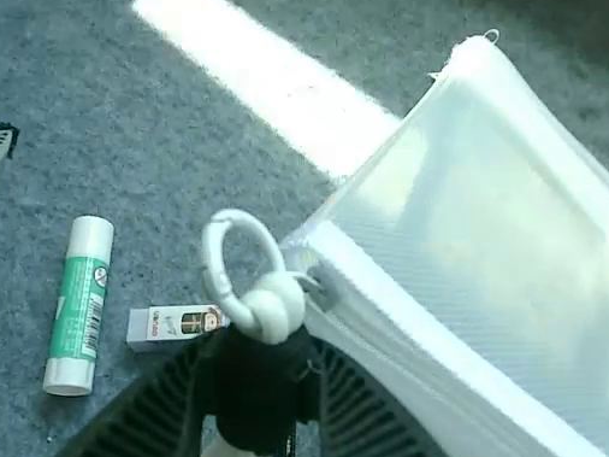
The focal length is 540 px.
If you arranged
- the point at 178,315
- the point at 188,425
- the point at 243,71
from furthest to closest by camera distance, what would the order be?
the point at 243,71 → the point at 178,315 → the point at 188,425

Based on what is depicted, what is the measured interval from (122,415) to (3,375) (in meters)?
0.185

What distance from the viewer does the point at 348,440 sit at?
0.091 metres

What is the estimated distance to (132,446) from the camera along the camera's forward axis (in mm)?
86

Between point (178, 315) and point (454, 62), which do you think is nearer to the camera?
point (178, 315)

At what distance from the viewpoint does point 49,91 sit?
0.327 meters

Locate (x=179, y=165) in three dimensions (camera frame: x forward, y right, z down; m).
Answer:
(0.301, -0.069, -0.035)

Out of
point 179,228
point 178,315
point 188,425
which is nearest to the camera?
point 188,425

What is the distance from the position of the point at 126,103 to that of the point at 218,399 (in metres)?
0.254

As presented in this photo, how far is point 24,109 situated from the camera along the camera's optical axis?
32.0cm

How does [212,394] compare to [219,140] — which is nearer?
[212,394]

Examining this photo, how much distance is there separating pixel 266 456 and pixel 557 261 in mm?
212

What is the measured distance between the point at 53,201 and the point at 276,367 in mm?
224

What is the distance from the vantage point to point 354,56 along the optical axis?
0.349 metres

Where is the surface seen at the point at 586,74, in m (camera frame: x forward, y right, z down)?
(0.348, 0.177, -0.096)

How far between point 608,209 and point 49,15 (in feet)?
1.186

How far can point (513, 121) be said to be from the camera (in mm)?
320

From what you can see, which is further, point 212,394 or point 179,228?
point 179,228

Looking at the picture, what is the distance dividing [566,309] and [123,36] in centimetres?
30.5

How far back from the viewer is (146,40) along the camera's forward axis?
0.351m

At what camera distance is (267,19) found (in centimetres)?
36.4

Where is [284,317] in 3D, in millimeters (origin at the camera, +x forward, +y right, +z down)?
(109, -4, 18)

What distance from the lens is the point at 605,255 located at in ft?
0.921
